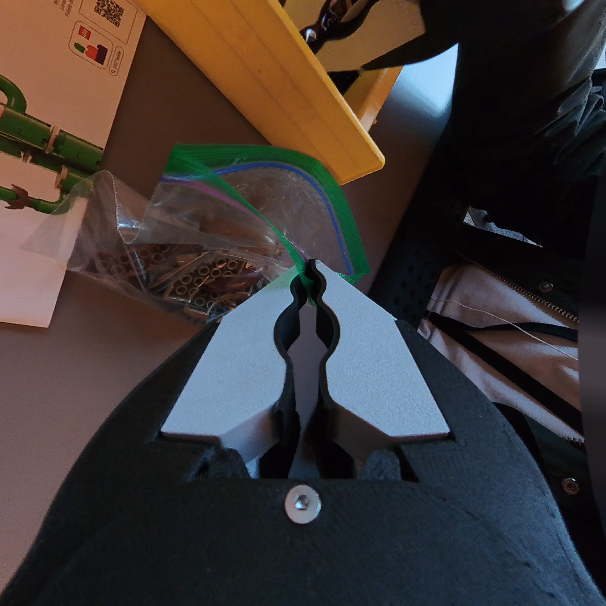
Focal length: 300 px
The point at [416, 144] has a depth from the camera of 13.5 inches.
The depth of the point at [30, 313] is 6.8 inches.
The depth of the point at [366, 219] is 12.6 inches.
From the lens, the point at [162, 217] is about 4.9 inches away.
The Euclidean distance from the point at [162, 217] to the point at [416, 144] measures 12.8 inches.
Measured point to point, the point at [587, 39] and the point at [30, 313] are 16.8 inches apart.
Measured from the camera, the point at [587, 39] is 8.7 inches away.
